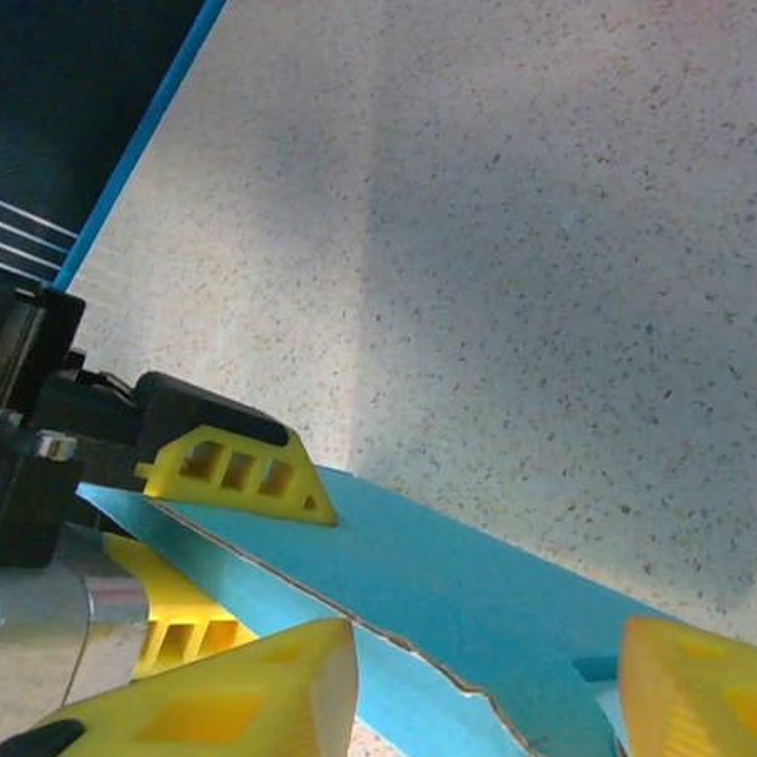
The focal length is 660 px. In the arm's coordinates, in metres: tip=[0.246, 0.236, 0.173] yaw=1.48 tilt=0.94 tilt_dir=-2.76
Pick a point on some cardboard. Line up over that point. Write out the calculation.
Cardboard: at (487, 644)
Going straight down, the gripper lands at: (738, 641)
Gap right in the picture ~ -0.018 m
Gap up in the picture ~ 0.000 m
Picture right, in the arm's axes = (cos(yaw), sin(yaw)) = (cos(1.48), sin(1.48)) = (0.091, 0.996)
Picture up, in the arm's axes = (-sin(yaw), cos(yaw)) = (-0.996, 0.091)
Move = gap right * picture right + gap up * picture up = -0.018 * (0.091, 0.996) + 0.000 * (-0.996, 0.091) = (-0.002, -0.018) m
Goal = tip + move = (0.246, 0.236) + (-0.002, -0.018) = (0.244, 0.218) m
Length of the move = sqrt((-0.002)**2 + (-0.018)**2) = 0.018 m
Lined up before the move (within 0.02 m)? 0.018 < 0.02, so yes
